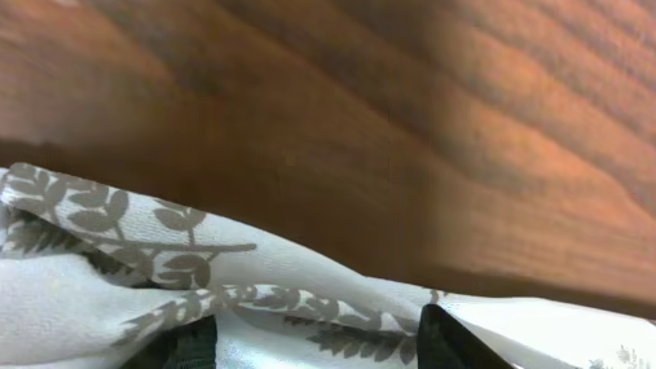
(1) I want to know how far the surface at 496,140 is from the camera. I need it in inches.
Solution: ~4.6 inches
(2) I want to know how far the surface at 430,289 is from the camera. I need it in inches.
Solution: ~4.6 inches
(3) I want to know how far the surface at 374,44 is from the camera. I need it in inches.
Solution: ~4.1 inches
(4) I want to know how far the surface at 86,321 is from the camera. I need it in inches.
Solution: ~3.1 inches
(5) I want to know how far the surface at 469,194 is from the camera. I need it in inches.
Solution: ~4.6 inches
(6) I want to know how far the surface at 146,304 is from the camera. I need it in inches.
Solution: ~3.3 inches
